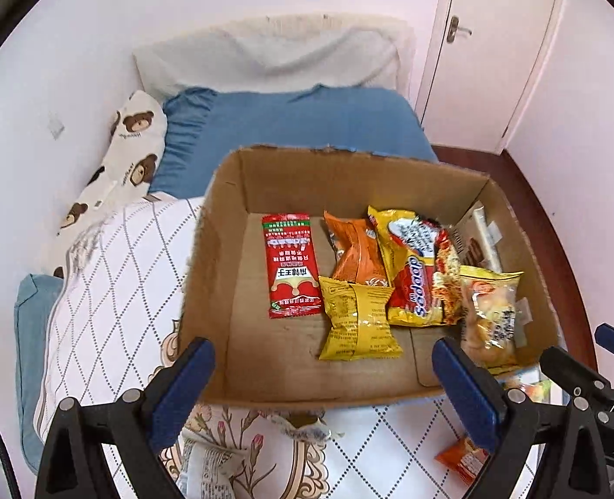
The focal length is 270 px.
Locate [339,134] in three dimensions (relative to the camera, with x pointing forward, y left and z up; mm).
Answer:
(1028, -129, 474)

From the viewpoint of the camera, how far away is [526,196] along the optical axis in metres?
1.485

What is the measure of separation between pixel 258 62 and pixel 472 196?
132.4 centimetres

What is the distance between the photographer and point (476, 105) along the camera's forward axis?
4.572 feet

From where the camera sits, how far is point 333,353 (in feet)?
0.773

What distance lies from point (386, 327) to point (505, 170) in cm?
215.3

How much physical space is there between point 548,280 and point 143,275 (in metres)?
1.882

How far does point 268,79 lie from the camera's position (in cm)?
122.7

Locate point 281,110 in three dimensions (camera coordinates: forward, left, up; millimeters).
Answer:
(1142, 125, 655)

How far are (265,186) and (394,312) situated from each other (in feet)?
0.672

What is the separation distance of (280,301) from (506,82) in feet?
6.690

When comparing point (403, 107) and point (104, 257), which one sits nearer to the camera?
point (104, 257)

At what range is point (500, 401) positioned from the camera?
0.055 metres

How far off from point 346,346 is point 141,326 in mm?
245

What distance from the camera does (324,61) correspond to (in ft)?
3.786

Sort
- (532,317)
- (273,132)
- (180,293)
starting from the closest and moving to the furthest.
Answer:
(532,317), (180,293), (273,132)

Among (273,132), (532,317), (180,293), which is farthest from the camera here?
(273,132)

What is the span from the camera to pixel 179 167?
97.5 cm

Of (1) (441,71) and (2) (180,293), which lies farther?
(1) (441,71)

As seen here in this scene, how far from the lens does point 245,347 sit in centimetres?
25.5

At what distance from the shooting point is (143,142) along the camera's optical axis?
959 mm

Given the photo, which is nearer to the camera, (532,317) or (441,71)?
(532,317)

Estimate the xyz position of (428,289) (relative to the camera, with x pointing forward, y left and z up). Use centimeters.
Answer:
(25.9, -12.8, -4.2)
